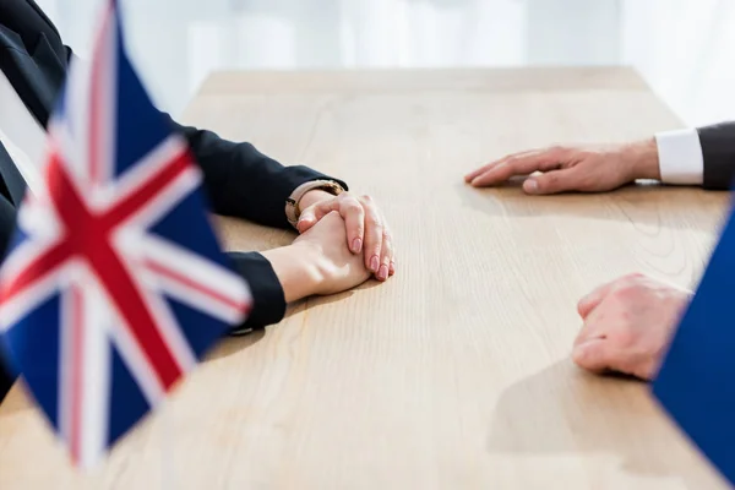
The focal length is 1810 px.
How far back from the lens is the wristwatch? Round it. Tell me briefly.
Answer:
Maybe 7ft.
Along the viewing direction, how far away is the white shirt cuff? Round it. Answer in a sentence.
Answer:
It's about 7ft away.
